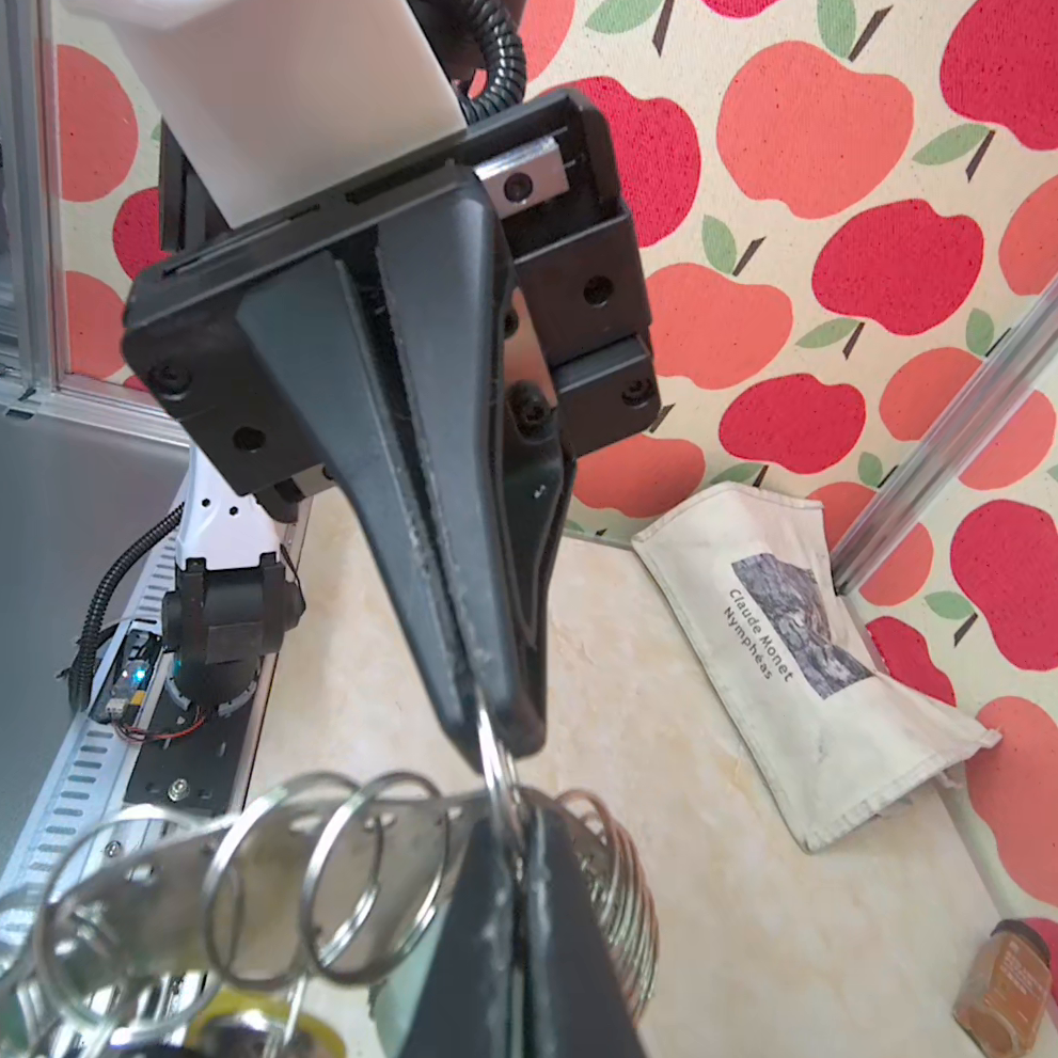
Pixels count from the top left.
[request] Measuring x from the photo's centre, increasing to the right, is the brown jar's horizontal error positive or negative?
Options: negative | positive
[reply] positive
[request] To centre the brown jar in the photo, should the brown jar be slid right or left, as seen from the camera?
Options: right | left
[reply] left
